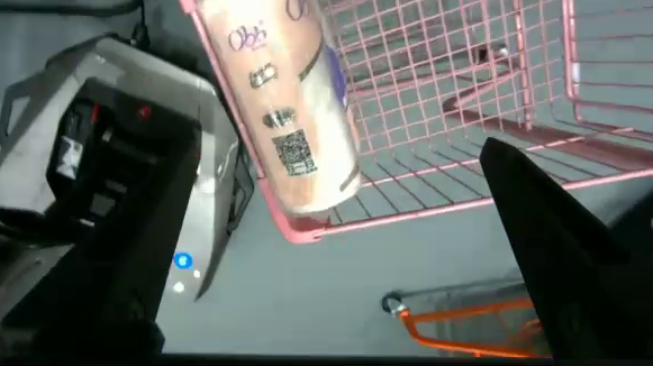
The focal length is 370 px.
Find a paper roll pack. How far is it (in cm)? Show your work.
Position in the image: (287, 95)
Edge pixels: (238, 106), (333, 76)
Size in the image = √((333 - 238)² + (106 - 76)²) = 100 px
Physical size ≈ 8.3 cm
Depth = focal length · physical size / size in the image = 370 · 8.3 / 100 = 30.7 cm
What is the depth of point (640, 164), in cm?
34.4
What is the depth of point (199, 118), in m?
0.82
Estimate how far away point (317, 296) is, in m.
1.31
